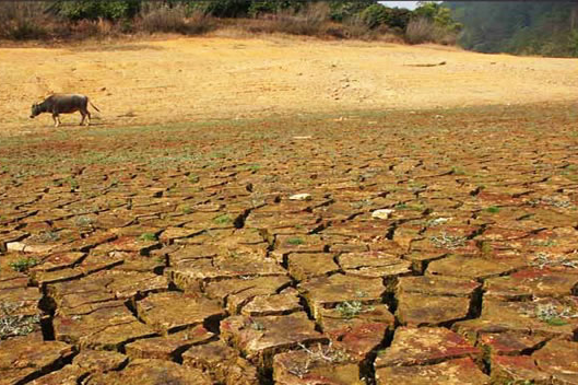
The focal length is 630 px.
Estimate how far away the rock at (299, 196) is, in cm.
577.0
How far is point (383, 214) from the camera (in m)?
4.926
